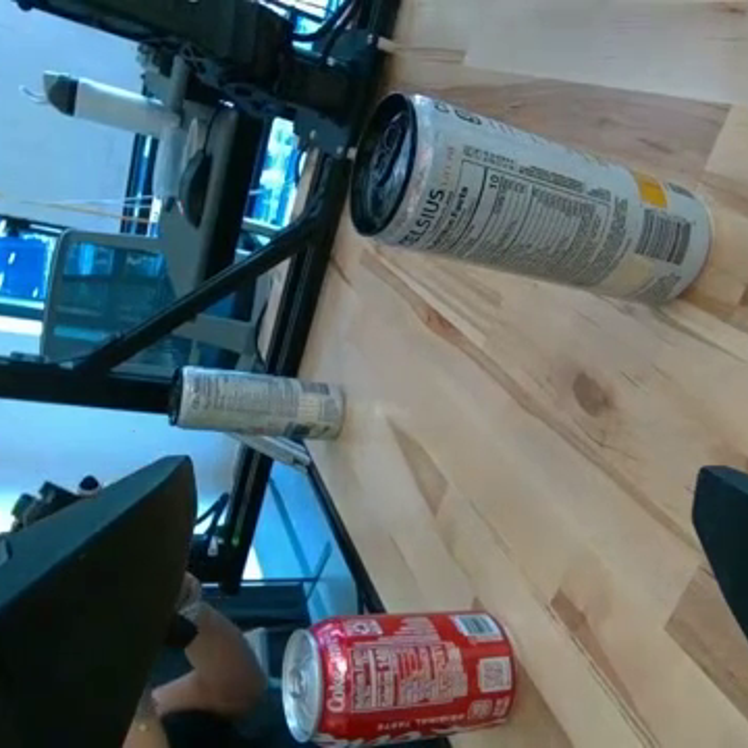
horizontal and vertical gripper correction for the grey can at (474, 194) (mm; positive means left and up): -19, 31
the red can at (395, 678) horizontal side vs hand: left
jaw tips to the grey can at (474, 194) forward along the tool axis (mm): 161
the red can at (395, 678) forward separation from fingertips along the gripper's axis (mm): 175
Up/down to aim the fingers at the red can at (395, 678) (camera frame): down
